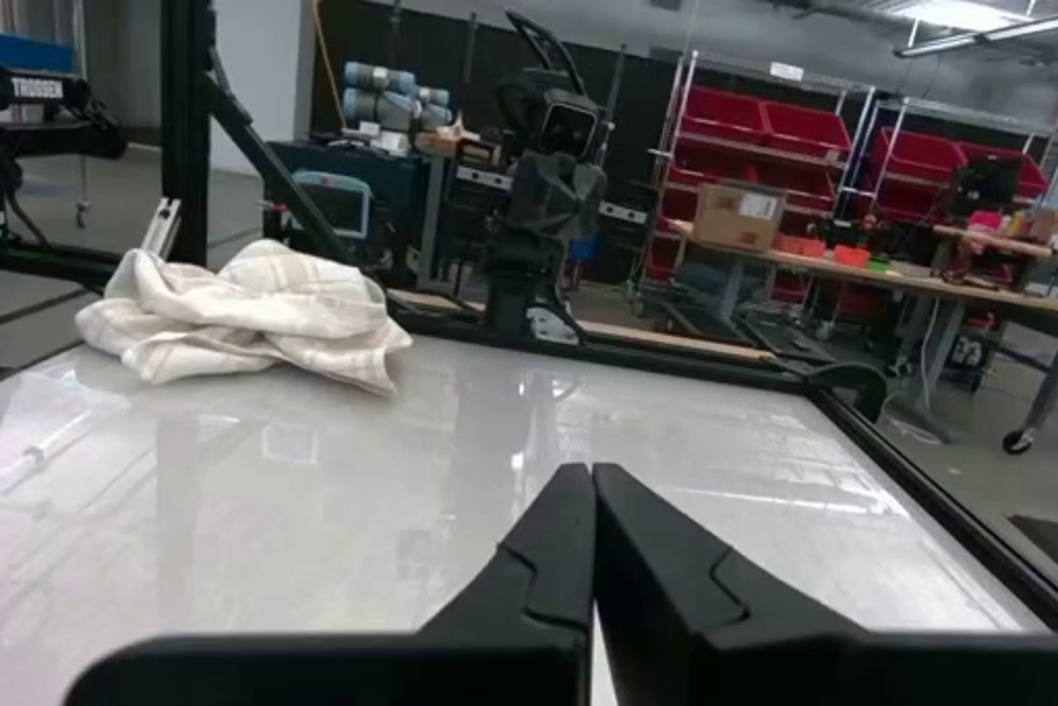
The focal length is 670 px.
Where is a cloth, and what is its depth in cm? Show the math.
Position in the image: (183, 319)
Edge pixels: (90, 305), (392, 321)
Apparent size = √((392 - 90)² + (321 - 305)²) = 302 px
Real size ≈ 24.0 cm
Depth = focal length × real size / apparent size = 670 × 24.0 / 302 = 53.2 cm
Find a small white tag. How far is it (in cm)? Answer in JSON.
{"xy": [781, 71], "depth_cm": 349.1}
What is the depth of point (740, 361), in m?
0.804
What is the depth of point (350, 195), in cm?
223.8
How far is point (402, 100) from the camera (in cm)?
237.3
